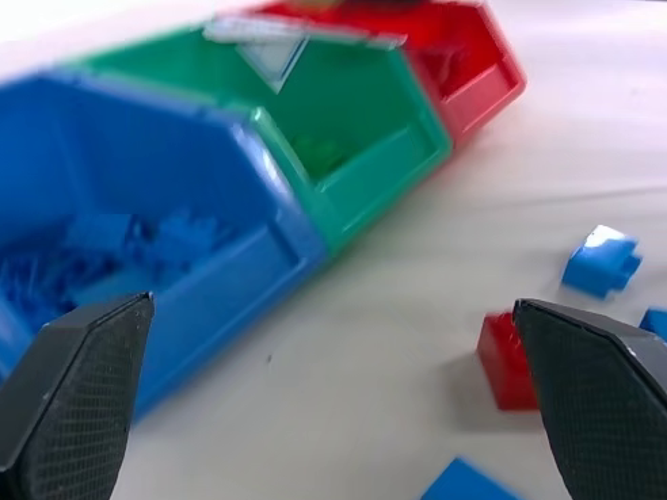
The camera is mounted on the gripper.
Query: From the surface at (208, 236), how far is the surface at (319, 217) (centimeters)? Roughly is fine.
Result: 5 centimeters
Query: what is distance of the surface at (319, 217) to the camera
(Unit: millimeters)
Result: 221 millimeters
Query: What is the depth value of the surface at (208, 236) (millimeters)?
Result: 229 millimeters
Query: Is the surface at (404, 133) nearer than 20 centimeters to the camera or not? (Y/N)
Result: N
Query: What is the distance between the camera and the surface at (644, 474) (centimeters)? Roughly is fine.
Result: 7 centimeters
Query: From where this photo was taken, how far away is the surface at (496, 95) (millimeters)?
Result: 366 millimeters
